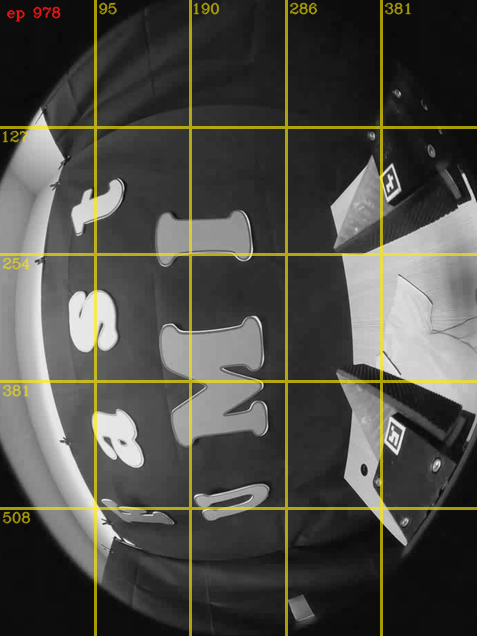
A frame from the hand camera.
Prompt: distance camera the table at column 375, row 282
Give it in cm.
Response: The table at column 375, row 282 sits about 51.1 cm away.

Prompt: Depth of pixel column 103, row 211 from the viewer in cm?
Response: I'd say 52.1 cm.

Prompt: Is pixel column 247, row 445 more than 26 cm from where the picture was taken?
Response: Yes

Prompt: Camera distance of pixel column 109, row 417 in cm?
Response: Looks like 53.3 cm.

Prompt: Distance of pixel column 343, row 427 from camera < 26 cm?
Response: No

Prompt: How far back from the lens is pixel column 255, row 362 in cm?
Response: 59.1 cm from the camera.

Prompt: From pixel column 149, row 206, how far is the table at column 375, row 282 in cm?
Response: They're about 78.7 cm apart.

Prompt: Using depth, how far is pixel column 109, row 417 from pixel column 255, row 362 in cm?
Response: Roughly 55.9 cm in a straight line.

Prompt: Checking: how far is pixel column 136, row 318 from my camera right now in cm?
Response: 54.6 cm.

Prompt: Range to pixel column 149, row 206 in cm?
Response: It's roughly 54.8 cm from the lens.

